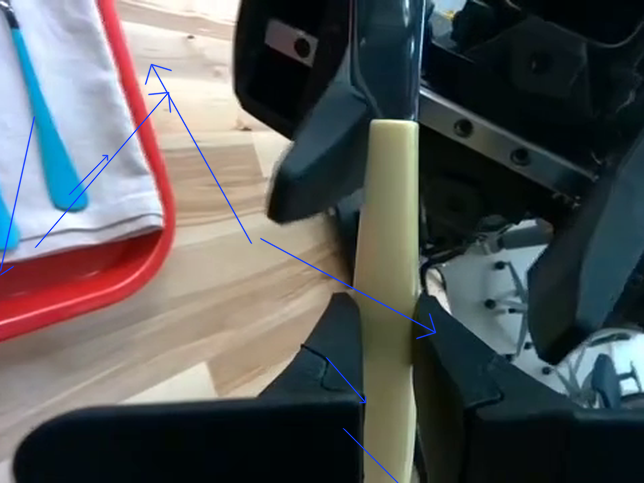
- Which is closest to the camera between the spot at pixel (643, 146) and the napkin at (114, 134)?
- The spot at pixel (643, 146)
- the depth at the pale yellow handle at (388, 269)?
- Approximately 9.9 cm
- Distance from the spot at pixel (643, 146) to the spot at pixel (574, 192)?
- Approximately 3.2 cm
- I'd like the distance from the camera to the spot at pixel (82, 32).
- Approximately 30.3 cm
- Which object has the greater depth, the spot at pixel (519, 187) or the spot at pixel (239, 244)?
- The spot at pixel (239, 244)
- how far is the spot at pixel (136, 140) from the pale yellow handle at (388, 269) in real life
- Approximately 26.8 cm
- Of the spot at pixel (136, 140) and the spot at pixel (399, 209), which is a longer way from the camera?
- The spot at pixel (136, 140)
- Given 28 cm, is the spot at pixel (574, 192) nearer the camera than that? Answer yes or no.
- Yes
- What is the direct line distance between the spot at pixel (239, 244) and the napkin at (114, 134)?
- Approximately 12.7 cm
